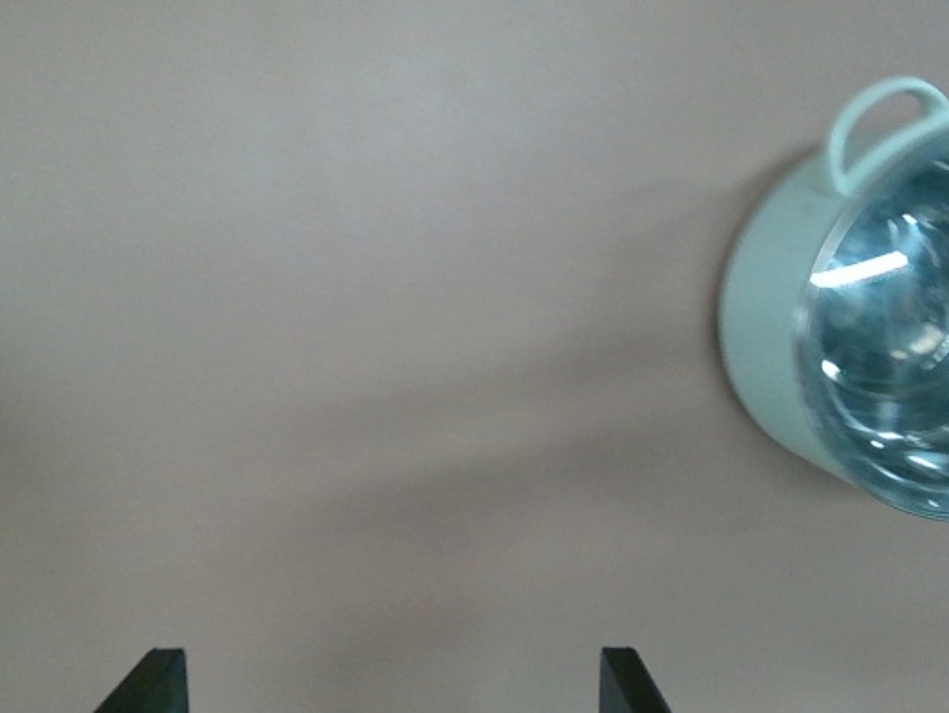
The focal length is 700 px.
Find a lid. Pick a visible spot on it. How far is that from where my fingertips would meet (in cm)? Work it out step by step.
Where the fingertips would meet: pixel (395, 663), depth ≈ 16.4 cm
Lid: pixel (906, 323), depth ≈ 49.7 cm
Ahead = object depth - fingertip depth = 49.7 - 16.4 = 33.3 cm
Right of the fingertips ≈ 34.4 cm
Down from the fingertips ≈ -11.6 cm
Total distance = √(ahead² + right² + down²) = √(33.3² + 34.4² + (-11.6)²) = 49.3 cm
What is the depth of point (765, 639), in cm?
59.2
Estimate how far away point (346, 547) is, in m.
0.572
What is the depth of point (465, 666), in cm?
59.8
